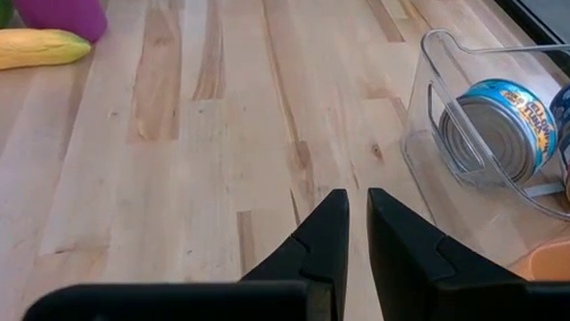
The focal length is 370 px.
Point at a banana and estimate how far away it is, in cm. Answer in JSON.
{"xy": [26, 49], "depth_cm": 34.2}
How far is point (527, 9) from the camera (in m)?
0.516
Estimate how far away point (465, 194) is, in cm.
31.6
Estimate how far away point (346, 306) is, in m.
0.245
